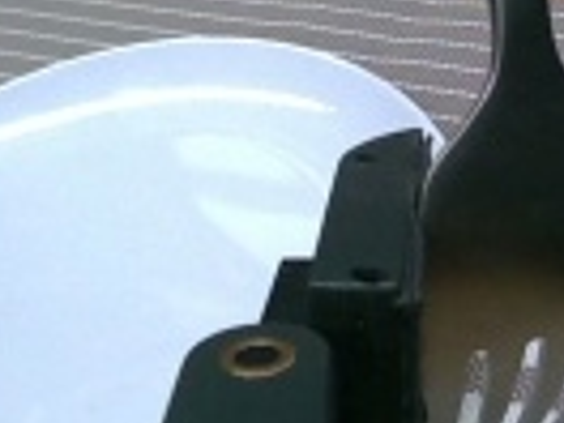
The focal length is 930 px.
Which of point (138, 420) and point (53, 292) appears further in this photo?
point (53, 292)

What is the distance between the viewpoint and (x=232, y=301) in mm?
269

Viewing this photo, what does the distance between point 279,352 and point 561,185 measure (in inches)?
1.25

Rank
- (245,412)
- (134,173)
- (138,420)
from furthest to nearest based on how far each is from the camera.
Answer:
(134,173)
(138,420)
(245,412)

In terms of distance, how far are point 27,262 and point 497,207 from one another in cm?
23.3

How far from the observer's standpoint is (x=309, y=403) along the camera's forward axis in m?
0.064

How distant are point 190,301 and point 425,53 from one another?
0.418 ft

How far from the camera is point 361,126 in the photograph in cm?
29.1

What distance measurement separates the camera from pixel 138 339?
0.268 metres

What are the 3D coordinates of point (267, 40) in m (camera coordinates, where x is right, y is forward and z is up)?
(-0.005, 0.356, 0.065)

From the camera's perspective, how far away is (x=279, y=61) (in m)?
0.314

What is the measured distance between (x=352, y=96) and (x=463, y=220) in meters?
0.216

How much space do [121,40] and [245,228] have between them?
0.412 ft

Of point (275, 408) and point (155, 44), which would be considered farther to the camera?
point (155, 44)

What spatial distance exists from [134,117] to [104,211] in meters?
0.039

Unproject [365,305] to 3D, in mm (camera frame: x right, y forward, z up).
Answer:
(7, 72, -7)

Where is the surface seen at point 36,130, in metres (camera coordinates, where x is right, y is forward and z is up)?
(-0.081, 0.330, 0.028)

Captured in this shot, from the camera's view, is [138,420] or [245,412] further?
[138,420]

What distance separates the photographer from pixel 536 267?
0.086 metres

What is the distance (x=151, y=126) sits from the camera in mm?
322

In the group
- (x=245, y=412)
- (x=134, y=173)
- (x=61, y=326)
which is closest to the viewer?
(x=245, y=412)

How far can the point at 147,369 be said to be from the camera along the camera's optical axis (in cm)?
25.9

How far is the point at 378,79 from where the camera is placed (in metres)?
0.297
